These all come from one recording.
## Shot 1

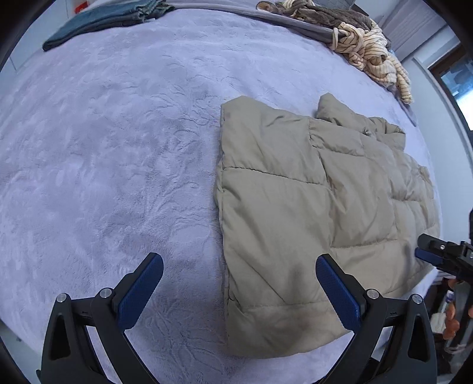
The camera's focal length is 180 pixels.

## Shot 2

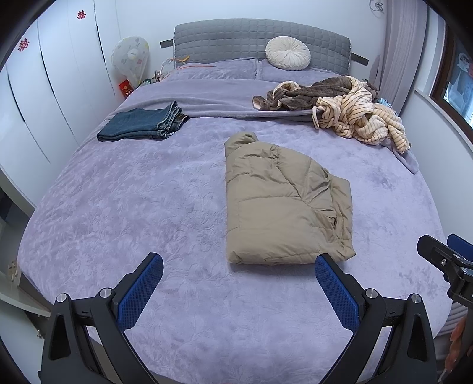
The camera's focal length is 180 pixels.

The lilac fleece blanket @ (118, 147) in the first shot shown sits 19.2 cm from the camera.
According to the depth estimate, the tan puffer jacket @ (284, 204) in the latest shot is 36.0 cm from the camera.
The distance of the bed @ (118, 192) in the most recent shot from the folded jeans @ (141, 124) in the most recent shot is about 37.5 cm.
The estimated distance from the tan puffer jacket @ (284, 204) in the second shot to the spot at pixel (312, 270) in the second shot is 17.2 cm.
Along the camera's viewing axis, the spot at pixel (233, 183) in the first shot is 15.5 cm out.
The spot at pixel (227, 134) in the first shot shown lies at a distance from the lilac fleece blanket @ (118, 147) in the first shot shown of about 14.7 cm.
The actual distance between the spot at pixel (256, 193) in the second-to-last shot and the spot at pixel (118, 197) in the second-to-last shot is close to 15.6 cm.
